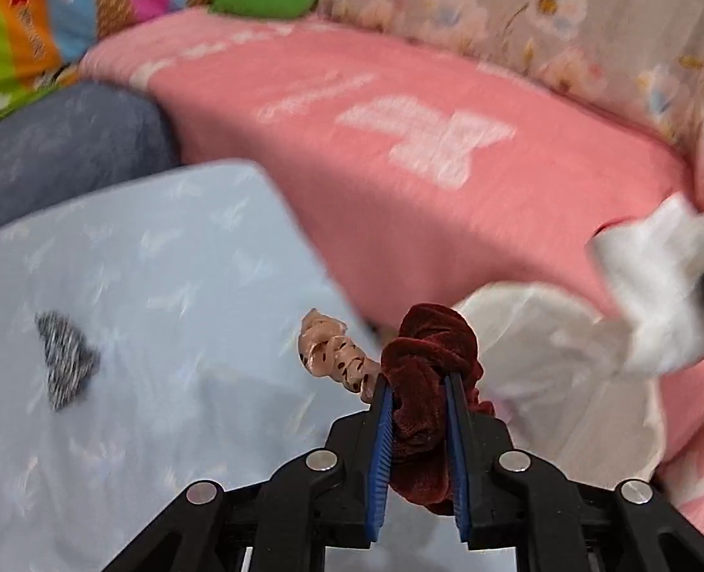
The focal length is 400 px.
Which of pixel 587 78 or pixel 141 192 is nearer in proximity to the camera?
pixel 141 192

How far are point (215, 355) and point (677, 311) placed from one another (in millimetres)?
317

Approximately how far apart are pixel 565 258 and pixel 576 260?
0.055 feet

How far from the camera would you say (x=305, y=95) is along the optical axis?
591mm

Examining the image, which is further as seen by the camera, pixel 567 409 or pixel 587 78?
pixel 587 78

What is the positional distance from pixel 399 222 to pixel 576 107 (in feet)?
2.22

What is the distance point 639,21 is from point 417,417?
3.266 ft

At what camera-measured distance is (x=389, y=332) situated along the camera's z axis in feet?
1.91

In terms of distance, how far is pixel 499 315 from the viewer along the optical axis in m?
0.40

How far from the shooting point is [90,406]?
26.6 centimetres

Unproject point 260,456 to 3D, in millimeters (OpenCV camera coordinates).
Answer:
(-70, 122, 266)

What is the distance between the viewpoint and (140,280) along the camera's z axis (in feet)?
1.18

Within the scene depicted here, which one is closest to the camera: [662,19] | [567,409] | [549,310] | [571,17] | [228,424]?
[228,424]

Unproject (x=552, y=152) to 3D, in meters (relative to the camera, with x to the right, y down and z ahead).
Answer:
(0.330, -0.227, 0.580)

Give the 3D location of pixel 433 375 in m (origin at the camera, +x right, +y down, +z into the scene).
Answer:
(0.024, 0.027, 0.116)

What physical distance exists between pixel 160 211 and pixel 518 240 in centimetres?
42.0

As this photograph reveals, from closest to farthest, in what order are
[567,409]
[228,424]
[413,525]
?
[413,525] < [228,424] < [567,409]

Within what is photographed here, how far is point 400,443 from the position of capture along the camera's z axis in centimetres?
11.7

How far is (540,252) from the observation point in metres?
0.41

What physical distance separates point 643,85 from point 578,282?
69.8 cm

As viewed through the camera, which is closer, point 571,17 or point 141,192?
point 141,192

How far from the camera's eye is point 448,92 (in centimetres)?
69.0

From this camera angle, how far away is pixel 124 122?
24.96 inches
